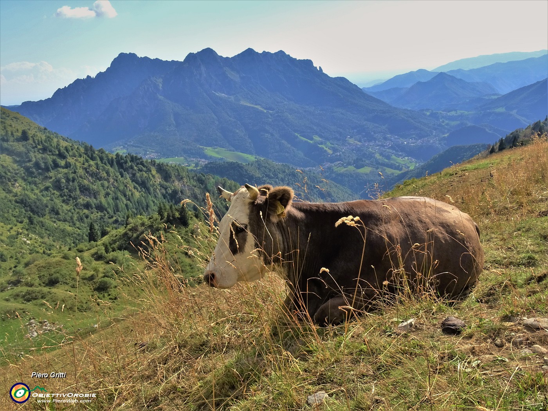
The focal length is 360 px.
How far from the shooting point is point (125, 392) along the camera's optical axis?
4.06 m

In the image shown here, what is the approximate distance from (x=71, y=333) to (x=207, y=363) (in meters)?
4.83

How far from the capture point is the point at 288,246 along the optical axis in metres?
5.14

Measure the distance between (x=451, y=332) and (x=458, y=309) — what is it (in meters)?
0.99

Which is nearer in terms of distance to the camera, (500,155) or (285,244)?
(285,244)

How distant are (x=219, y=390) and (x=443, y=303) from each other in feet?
9.62

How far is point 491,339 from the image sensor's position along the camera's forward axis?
128 inches

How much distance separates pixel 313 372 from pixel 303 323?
1086 mm

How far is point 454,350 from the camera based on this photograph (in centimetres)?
310

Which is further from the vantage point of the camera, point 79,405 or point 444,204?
point 444,204

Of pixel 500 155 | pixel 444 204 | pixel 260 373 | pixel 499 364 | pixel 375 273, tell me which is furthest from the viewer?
pixel 500 155

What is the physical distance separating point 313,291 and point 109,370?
2831mm

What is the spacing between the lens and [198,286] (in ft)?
21.4

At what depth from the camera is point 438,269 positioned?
16.4 ft

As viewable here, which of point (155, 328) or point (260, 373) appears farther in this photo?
point (155, 328)

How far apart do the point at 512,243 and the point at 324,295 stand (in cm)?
389

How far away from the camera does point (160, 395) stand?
3.95 meters

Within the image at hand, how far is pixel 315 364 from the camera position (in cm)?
354

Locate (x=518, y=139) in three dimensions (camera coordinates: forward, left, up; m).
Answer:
(64.12, -43.85, 11.76)

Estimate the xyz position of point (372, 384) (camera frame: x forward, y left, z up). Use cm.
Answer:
(296, -82, -148)

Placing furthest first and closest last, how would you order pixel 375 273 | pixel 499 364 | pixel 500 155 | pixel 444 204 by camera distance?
pixel 500 155 → pixel 444 204 → pixel 375 273 → pixel 499 364

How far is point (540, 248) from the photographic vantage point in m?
5.73

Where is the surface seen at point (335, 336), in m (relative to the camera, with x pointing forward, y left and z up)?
(4.05, -0.69, -1.49)
